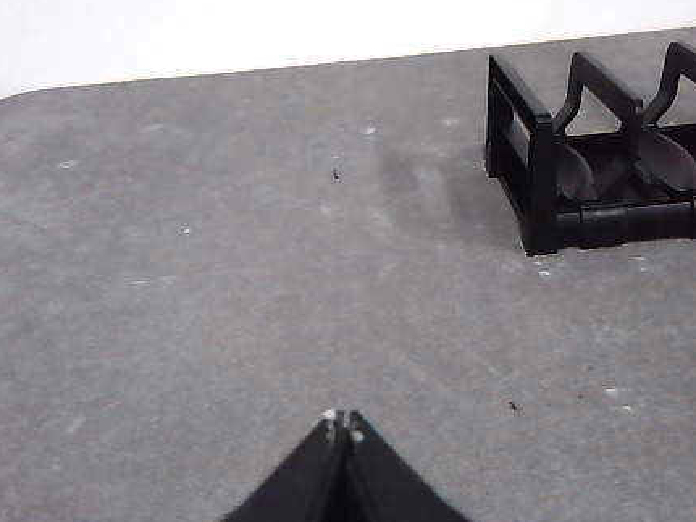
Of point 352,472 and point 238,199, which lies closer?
point 352,472

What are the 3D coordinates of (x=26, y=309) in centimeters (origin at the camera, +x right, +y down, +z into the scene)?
(-17.5, 2.6, 39.9)

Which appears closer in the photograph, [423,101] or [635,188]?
[635,188]

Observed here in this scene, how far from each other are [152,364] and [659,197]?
29.5 centimetres

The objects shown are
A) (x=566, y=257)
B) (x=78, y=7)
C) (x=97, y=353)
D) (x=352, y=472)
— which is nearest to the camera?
(x=352, y=472)

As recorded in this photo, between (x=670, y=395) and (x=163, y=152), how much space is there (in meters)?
0.420

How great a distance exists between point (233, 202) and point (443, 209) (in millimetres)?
140

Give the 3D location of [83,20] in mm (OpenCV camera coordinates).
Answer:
(-260, -237, 733)

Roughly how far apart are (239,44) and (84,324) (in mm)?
450

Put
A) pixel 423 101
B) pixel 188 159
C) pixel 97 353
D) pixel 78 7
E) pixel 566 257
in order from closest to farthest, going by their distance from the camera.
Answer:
pixel 97 353
pixel 566 257
pixel 188 159
pixel 423 101
pixel 78 7

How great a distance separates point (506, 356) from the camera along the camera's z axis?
331 mm

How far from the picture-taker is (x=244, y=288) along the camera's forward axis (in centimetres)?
40.0

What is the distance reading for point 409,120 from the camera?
59.9 cm

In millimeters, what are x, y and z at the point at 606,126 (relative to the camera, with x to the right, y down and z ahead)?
(183, -95, 527)

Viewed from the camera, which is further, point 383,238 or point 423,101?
point 423,101

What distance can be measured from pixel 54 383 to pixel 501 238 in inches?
9.82

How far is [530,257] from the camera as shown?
15.81 inches

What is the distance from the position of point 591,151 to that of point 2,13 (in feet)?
1.890

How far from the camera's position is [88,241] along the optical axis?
46.3 cm

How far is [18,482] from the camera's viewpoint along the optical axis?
0.952 feet

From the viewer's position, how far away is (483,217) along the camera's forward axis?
44.7 centimetres

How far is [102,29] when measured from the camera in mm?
738

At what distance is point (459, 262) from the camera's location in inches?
15.86
